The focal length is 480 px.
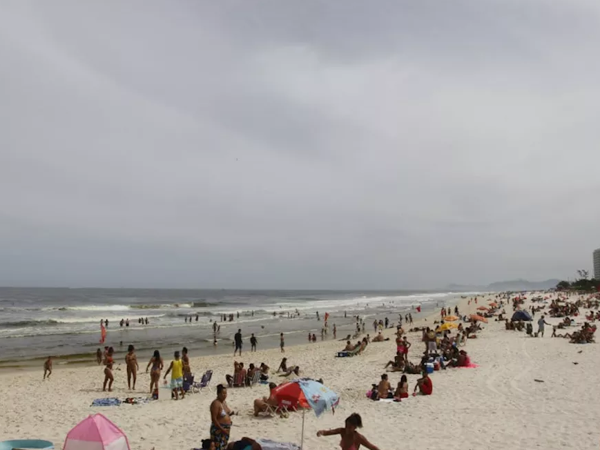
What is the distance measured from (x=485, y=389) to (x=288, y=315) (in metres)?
49.4

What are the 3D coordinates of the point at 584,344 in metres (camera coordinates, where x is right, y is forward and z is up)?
(13.86, 23.28, -5.85)

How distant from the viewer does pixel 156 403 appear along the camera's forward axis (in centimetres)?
1420

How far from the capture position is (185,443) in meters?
9.95

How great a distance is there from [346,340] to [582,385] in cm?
2173

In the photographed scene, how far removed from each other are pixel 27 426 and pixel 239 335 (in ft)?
56.7

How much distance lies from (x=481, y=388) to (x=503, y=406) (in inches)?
89.2

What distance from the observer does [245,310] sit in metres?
73.8

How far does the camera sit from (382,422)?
36.6ft

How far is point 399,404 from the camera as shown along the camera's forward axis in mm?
12758

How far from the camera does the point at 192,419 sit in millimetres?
11948

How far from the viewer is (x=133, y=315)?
62.9 m

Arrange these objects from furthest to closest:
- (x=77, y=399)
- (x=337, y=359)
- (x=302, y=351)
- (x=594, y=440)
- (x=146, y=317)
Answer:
(x=146, y=317) → (x=302, y=351) → (x=337, y=359) → (x=77, y=399) → (x=594, y=440)

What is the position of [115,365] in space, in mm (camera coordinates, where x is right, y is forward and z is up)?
(-8923, 23587, -6831)

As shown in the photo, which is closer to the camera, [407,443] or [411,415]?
[407,443]

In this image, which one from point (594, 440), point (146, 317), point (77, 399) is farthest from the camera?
point (146, 317)

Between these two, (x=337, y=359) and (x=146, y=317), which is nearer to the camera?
(x=337, y=359)

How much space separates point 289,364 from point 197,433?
12903mm

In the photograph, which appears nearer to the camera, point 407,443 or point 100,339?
point 407,443

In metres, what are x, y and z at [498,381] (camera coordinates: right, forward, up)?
(6.29, 15.21, -4.97)

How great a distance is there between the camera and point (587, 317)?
119ft

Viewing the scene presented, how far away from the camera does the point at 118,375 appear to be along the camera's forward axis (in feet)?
66.4

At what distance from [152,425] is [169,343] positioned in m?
24.1
